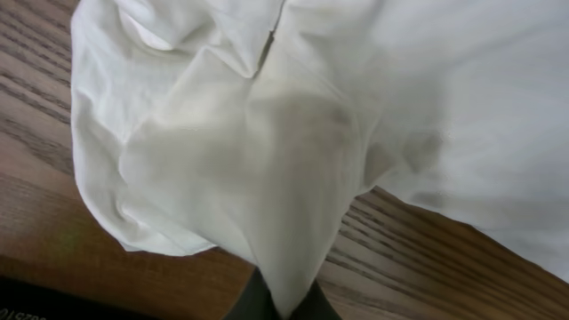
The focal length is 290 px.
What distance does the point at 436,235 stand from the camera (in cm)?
18.6

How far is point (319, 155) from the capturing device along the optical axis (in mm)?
142

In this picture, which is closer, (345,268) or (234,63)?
(234,63)

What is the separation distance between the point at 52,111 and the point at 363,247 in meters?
0.186

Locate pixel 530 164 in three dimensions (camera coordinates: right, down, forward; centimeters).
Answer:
(14.0, 0.2, 16.3)

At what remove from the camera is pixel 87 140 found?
13.6 centimetres

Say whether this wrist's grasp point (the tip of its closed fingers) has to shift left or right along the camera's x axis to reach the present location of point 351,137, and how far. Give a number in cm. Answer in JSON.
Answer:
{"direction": "right", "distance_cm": 3.5}

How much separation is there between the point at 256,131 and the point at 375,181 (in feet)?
0.234

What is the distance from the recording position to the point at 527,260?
20.2cm

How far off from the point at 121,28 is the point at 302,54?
76 mm

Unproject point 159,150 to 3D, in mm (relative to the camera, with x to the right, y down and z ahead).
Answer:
(-62, -5, 143)

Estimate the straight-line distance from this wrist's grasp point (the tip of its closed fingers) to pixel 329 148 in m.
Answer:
0.066

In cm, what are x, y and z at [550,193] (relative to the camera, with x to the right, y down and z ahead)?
(16.0, 2.0, 17.2)

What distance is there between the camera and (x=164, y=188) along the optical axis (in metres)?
0.147

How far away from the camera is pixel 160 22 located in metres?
0.113

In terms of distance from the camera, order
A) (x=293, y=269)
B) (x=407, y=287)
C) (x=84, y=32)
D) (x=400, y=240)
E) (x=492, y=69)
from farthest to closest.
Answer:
(x=407, y=287) → (x=400, y=240) → (x=492, y=69) → (x=84, y=32) → (x=293, y=269)

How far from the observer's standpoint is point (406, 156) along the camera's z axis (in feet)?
0.516

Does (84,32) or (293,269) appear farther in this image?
(84,32)

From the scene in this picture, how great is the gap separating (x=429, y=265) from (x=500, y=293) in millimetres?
74

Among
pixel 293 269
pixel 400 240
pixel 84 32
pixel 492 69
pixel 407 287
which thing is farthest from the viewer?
pixel 407 287

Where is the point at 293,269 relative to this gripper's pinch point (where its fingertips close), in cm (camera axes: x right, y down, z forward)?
(0.3, -0.5, -1.9)

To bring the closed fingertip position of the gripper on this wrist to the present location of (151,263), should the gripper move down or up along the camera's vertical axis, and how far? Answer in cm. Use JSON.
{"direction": "down", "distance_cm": 3.3}

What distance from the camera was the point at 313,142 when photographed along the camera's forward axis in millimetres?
141

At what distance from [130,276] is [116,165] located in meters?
0.089

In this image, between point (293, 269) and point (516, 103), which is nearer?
point (293, 269)

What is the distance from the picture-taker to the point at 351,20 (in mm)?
123

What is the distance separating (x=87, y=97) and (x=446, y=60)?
16.7 cm
